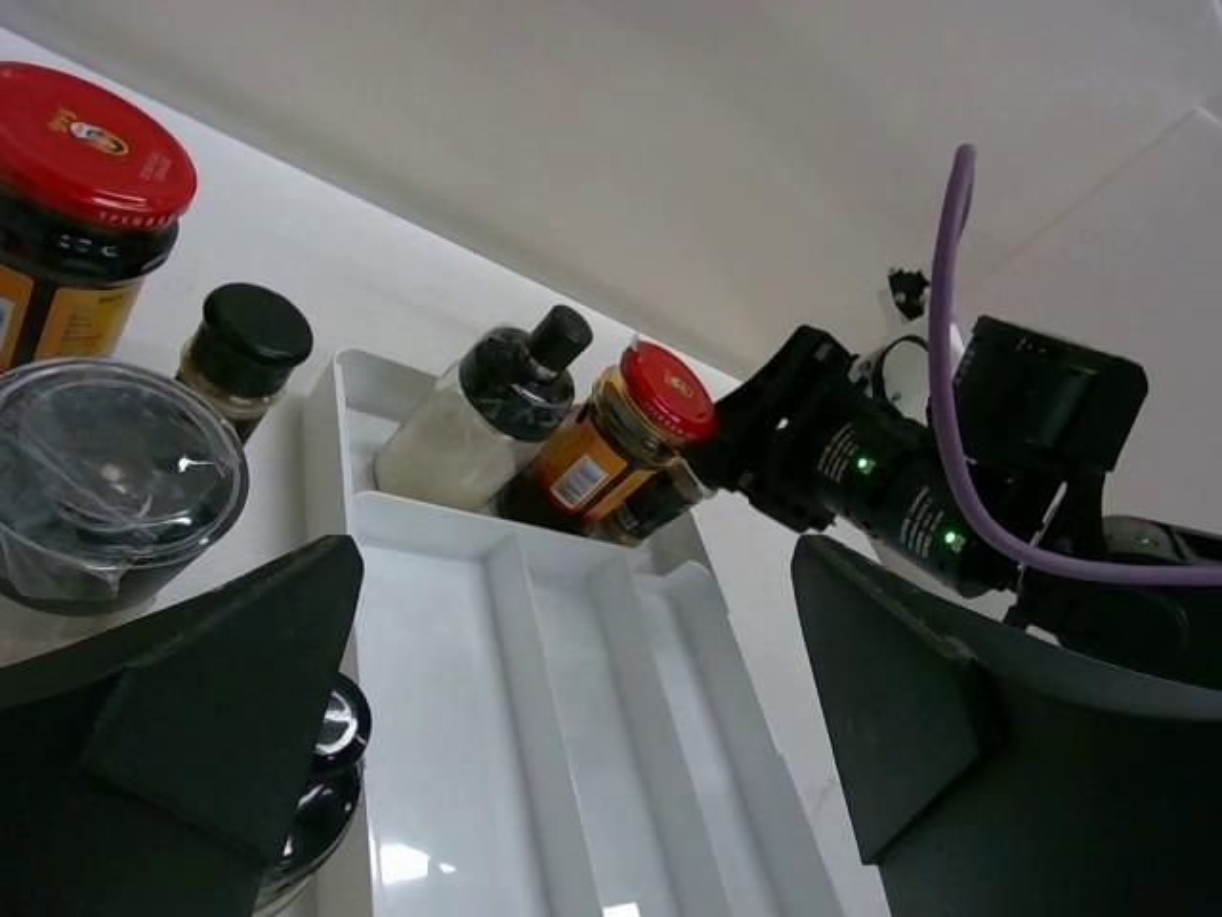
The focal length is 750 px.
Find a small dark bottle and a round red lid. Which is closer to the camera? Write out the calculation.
Small dark bottle: at (252, 339), depth ≈ 27.2 cm
Round red lid: at (663, 383), depth ≈ 39.8 cm
Comparison: 27.2 < 39.8
Closer to the camera: small dark bottle
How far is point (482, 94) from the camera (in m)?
0.563
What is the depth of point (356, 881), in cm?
25.5
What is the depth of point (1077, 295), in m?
0.797
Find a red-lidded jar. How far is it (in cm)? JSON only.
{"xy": [96, 180], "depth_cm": 22.7}
